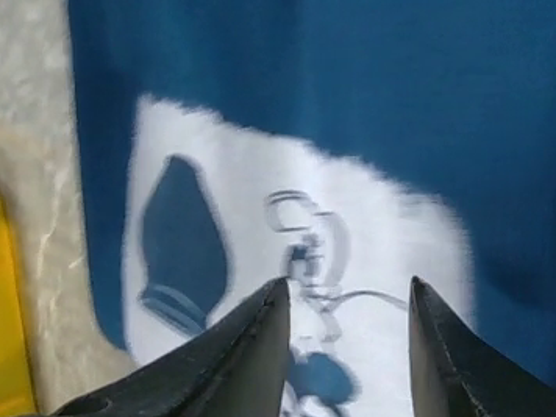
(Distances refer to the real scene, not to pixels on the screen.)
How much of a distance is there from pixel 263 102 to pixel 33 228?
0.295 meters

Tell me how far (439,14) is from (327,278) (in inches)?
3.81

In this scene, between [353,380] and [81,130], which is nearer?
[353,380]

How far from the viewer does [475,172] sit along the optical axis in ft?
0.540

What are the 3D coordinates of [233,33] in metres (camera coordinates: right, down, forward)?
(-0.015, -0.062, 0.222)

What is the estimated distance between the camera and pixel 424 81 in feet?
0.554

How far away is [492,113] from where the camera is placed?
156mm

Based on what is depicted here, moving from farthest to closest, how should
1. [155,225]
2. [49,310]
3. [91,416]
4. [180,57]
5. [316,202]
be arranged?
[49,310] > [155,225] > [180,57] > [316,202] > [91,416]

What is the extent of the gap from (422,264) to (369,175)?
0.032 meters

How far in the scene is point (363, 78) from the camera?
0.184 meters

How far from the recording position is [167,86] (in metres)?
0.252

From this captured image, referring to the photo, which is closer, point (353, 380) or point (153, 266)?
point (353, 380)

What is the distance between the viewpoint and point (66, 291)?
0.446 metres

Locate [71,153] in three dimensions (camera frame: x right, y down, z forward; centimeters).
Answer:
(-12.2, -3.2, 38.7)

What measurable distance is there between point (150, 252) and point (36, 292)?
0.242m

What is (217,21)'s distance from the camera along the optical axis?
0.737 ft

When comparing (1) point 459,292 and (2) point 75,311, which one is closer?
(1) point 459,292

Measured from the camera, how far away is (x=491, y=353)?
3.70 inches

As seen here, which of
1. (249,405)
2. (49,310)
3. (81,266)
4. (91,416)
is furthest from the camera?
(49,310)

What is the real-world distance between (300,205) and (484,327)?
0.076 meters

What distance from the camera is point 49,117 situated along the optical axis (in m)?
0.397

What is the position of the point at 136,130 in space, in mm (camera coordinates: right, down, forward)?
(-59, -33, 271)

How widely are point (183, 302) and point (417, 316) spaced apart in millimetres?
164
